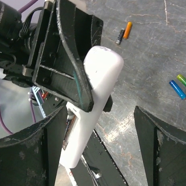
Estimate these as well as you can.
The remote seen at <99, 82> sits 2.5 cm from the gripper's fingertips.
